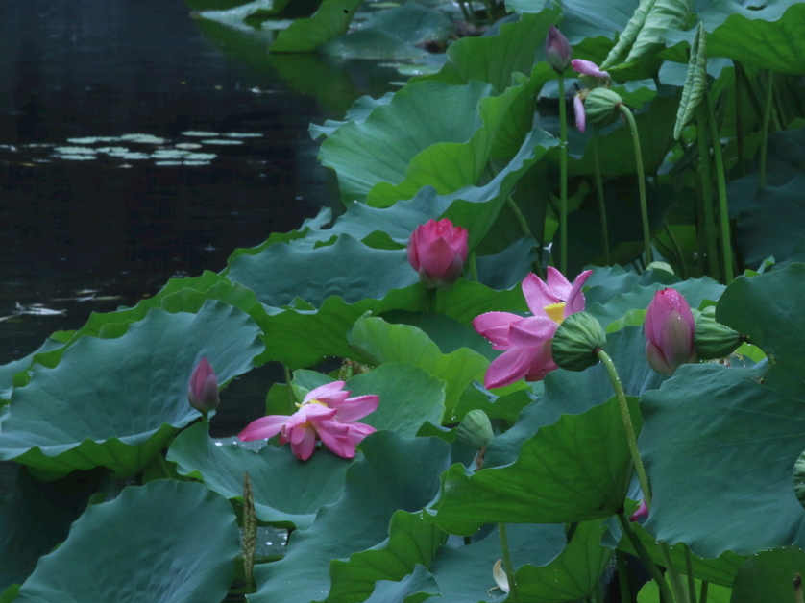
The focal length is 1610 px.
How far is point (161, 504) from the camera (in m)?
2.91
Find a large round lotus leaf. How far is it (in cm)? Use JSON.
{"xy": [781, 409], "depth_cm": 200.5}
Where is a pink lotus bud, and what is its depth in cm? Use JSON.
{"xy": [669, 332], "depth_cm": 200.3}
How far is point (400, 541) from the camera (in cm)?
245.2
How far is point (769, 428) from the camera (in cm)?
200.4
